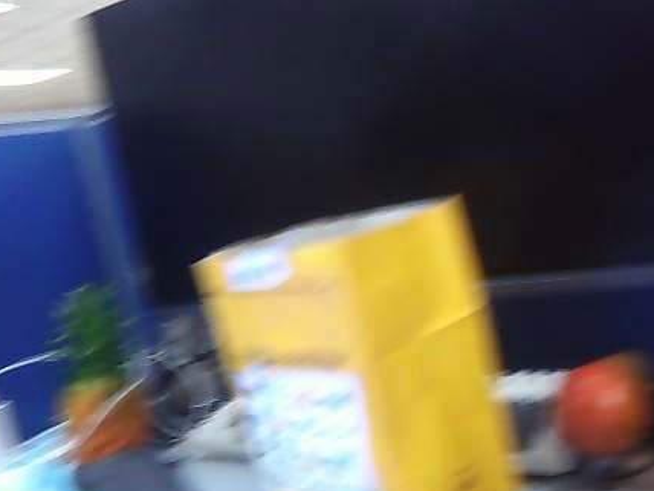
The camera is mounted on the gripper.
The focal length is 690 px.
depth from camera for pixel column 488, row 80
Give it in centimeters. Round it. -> Approx. 60 cm.
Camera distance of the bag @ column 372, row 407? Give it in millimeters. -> Approx. 381 mm.
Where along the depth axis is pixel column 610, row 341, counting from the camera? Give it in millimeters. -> Approx. 733 mm.
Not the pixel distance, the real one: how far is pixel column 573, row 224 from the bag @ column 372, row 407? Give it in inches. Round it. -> Approx. 12 in.
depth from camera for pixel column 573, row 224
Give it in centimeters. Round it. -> Approx. 59 cm.
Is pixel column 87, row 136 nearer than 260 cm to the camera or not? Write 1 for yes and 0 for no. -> 1
